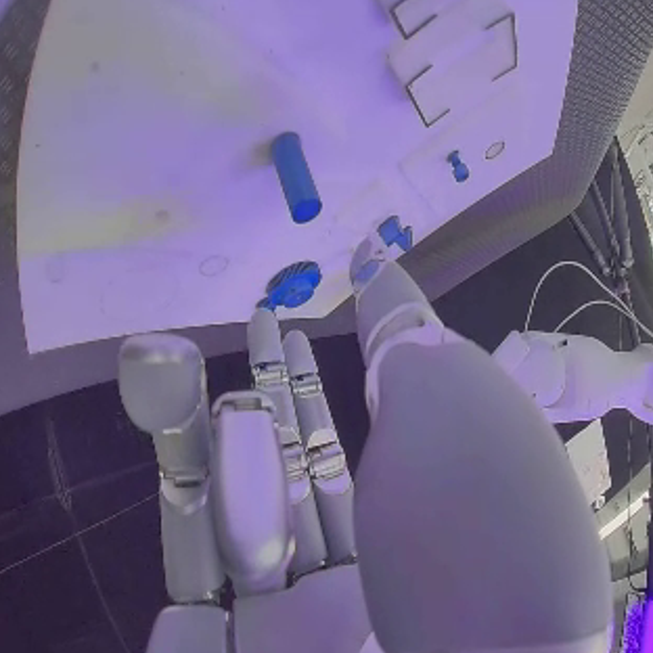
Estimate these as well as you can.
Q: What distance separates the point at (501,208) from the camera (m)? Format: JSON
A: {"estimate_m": 0.377}
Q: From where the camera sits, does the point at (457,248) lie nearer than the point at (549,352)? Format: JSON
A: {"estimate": false}
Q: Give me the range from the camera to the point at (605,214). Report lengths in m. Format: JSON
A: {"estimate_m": 0.542}
